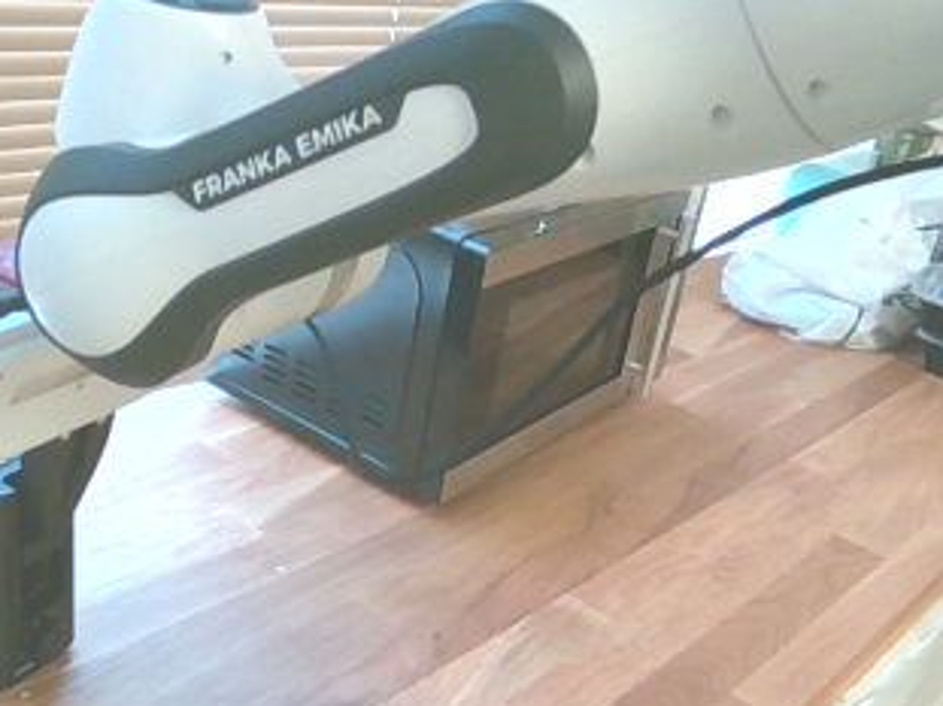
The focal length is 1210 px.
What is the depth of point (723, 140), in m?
0.40
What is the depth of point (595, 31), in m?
0.39
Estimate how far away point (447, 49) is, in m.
0.39
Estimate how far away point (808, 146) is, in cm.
40.7
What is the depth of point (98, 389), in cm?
67.1
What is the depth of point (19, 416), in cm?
62.6
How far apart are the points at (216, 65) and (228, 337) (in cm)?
13.1
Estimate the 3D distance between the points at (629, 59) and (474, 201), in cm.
6.7
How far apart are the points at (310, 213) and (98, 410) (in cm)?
30.1
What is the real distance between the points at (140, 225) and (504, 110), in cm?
15.1
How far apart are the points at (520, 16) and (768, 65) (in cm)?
8.0
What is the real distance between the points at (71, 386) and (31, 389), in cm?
2.7
